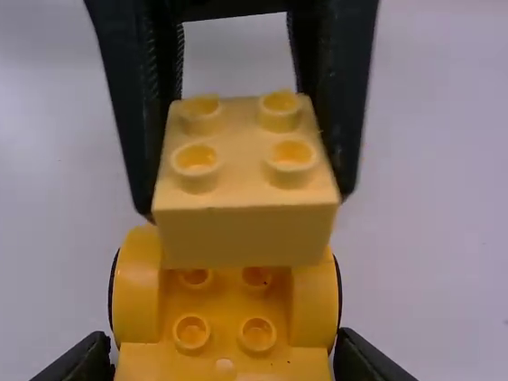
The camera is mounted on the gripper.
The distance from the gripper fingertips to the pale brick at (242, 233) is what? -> Approximately 4.3 centimetres.
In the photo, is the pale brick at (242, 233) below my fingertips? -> No.
